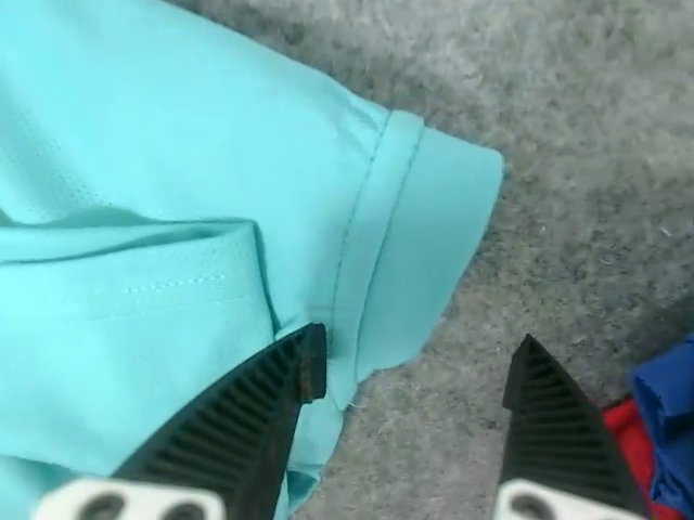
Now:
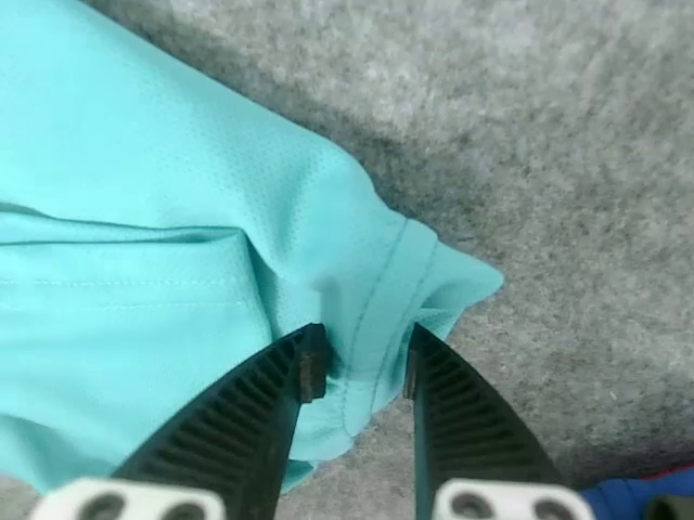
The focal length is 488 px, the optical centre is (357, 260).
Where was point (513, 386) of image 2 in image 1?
[559, 250]
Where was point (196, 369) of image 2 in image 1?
[216, 299]
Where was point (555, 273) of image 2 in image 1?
[569, 98]
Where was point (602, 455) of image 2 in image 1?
[674, 317]
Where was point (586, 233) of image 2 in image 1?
[588, 43]
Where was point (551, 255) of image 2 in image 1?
[560, 77]
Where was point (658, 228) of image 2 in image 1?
[656, 21]
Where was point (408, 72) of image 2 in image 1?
out of view
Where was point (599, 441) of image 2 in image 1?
[666, 299]
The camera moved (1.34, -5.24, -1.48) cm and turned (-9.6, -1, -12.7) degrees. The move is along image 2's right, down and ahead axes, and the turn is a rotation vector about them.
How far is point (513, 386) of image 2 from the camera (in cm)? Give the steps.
Same point in image 1: (559, 250)
Lens distortion: small
Without the rotation = (559, 250) rotated by (9.6, 1, 12.7) degrees = (577, 214)
Disparity in y = 214 - 386 = -172 px
Pixels from centre = 214 - 260 = -46 px
Depth = (focal length * move down - pixels from centre * move ahead) / disparity = (488 * (-5.24) - (-46) * (-1.48)) / (-172) = (-2557.12 - 68.08) / (-172) = -2625.2 / (-172) = 15.3 cm
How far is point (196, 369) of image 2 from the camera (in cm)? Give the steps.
Same point in image 1: (216, 299)
Lens distortion: small
Without the rotation = (216, 299) rotated by (9.6, 1, 12.7) degrees = (228, 187)
Disparity in y = 187 - 369 = -182 px
Pixels from centre = 187 - 260 = -73 px
Depth = (focal length * move down - pixels from centre * move ahead) / disparity = (488 * (-5.24) - (-73) * (-1.48)) / (-182) = (-2557.12 - 108.04) / (-182) = -2665.16 / (-182) = 14.6 cm
